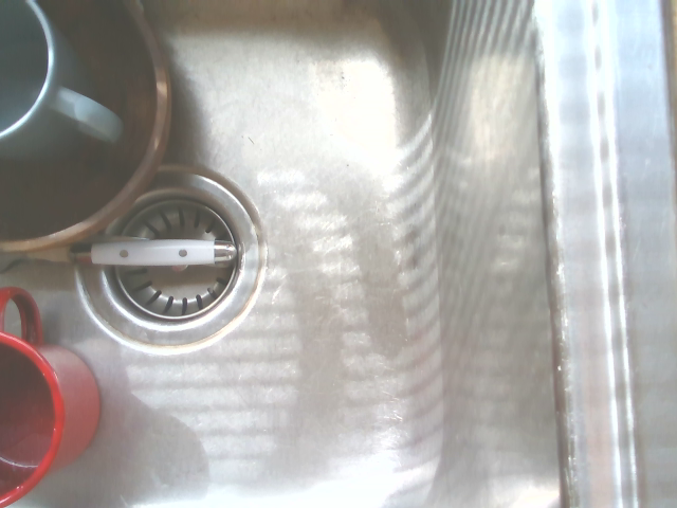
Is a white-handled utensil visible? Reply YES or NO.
YES.
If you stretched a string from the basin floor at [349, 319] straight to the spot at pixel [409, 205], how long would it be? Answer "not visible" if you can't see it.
8 centimeters.
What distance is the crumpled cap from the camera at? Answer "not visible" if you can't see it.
not visible
